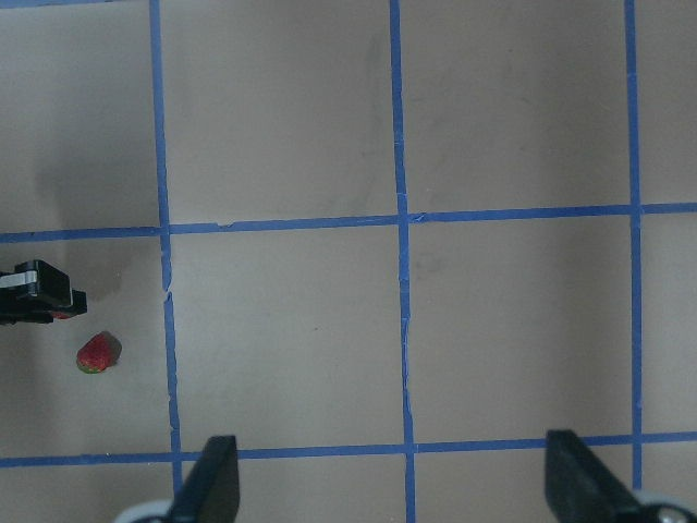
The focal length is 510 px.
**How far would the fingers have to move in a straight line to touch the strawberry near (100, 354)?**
I estimate 43.2 cm.

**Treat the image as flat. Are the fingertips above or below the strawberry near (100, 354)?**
The fingertips appear below the strawberry near (100, 354) in the image.

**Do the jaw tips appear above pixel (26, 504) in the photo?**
Yes.

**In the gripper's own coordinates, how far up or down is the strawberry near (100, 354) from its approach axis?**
It's 6.9 cm down in the gripper's frame.

